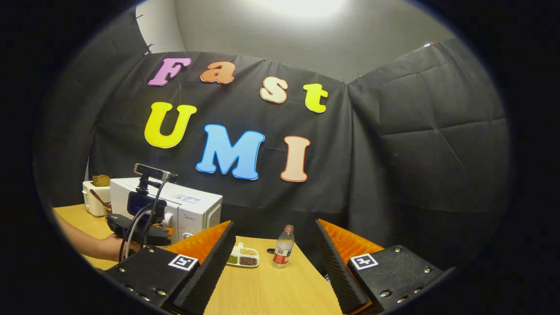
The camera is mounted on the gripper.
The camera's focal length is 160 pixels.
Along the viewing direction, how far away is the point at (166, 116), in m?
0.742

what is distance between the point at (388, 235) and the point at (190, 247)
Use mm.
855

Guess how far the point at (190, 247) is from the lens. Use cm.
8.4

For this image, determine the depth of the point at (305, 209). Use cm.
84.7

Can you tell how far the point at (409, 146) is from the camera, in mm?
558

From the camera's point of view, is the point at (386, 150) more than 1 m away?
nope

